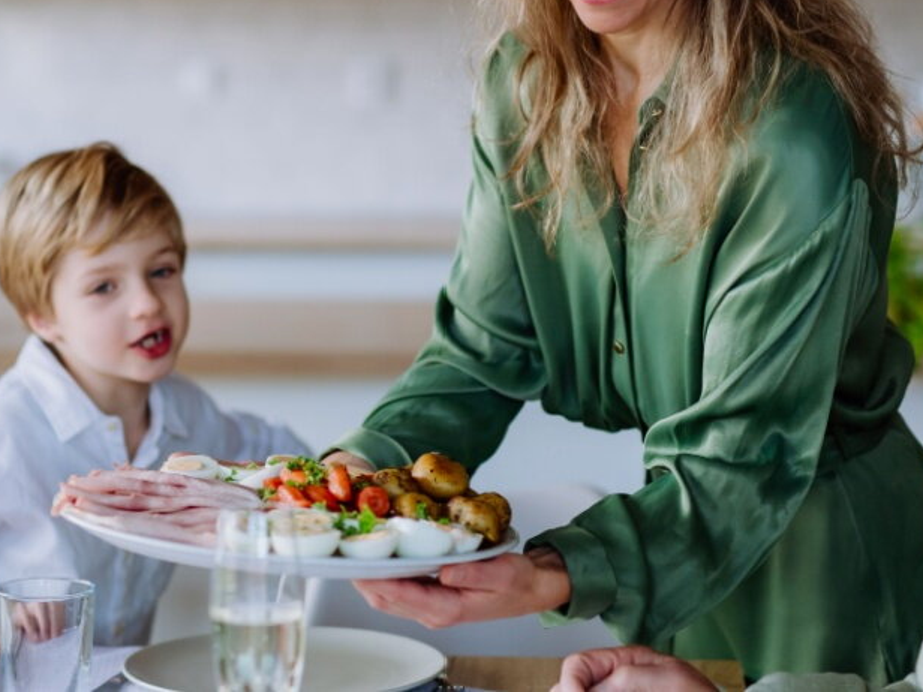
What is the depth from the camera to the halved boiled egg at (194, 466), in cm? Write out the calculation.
Opposite edges: (162, 463), (229, 470)
True span across the line of sight: about 5.7 cm
Span in pixels = sqrt((229 - 162)^2 + (470 - 463)^2) = 67 px
Focal length: about 1860 px
Depth = focal length * true span / span in pixels = 1860 * 5.7 / 67 = 158.2 cm
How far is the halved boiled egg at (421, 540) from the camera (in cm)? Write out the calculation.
Opposite edges: (394, 537), (454, 541)
True span across the line of sight: about 4.5 cm
Span in pixels = sqrt((454 - 394)^2 + (541 - 537)^2) = 60 px
Depth = focal length * true span / span in pixels = 1860 * 4.5 / 60 = 139.5 cm
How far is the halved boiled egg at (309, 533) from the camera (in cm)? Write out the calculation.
Opposite edges: (270, 533), (341, 533)
True span across the line of sight: about 5.2 cm
Span in pixels = 341 - 270 = 71 px
Depth = focal length * true span / span in pixels = 1860 * 5.2 / 71 = 136.2 cm
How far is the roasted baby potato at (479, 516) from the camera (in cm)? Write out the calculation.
Opposite edges: (450, 518), (510, 518)
True span across the line of sight: about 4.8 cm
Span in pixels = 510 - 450 = 60 px
Depth = focal length * true span / span in pixels = 1860 * 4.8 / 60 = 148.8 cm
